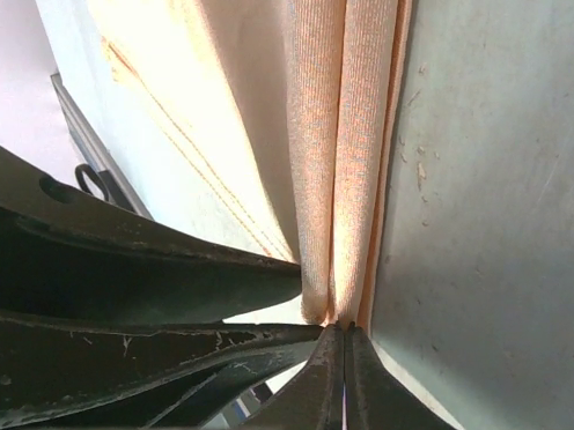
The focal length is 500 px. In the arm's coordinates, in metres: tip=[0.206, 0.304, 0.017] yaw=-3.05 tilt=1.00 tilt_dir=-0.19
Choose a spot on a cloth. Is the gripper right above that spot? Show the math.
Cloth: at (262, 76)
Going straight down, the gripper lands at: (344, 333)
Gap right in the image ≈ -0.051 m
Gap up in the image ≈ 0.062 m
Image right, in the arm's axes = (cos(yaw), sin(yaw)) = (cos(-3.05), sin(-3.05)) = (-0.996, -0.091)
Image up, in the arm's axes = (-sin(yaw), cos(yaw)) = (0.091, -0.996)
Move = gap right × image right + gap up × image up = -0.051 × (-0.996, -0.091) + 0.062 × (0.091, -0.996) = (0.056, -0.057) m
Target = tip + move = (0.206, 0.304) + (0.056, -0.057) = (0.262, 0.247) m
Length of the move = √(0.056² + (-0.057)²) = 0.080 m
Lined up (within 0.02 m)? 0.080 ≥ 0.02, so no
